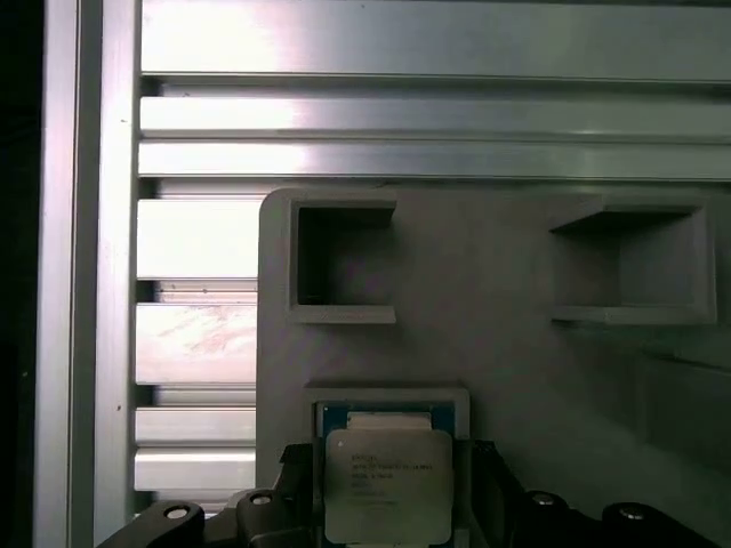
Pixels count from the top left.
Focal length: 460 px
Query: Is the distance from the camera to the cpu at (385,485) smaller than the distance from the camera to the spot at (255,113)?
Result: yes
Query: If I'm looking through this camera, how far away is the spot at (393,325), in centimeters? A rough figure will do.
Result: Close to 17 centimeters.
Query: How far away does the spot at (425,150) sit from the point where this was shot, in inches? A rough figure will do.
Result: I'd say 7 inches.
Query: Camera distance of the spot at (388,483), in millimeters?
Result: It's roughly 150 millimeters from the lens.
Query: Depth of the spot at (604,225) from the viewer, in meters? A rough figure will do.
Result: Roughly 0.15 meters from the viewpoint.
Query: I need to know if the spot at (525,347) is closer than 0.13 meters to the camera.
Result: no
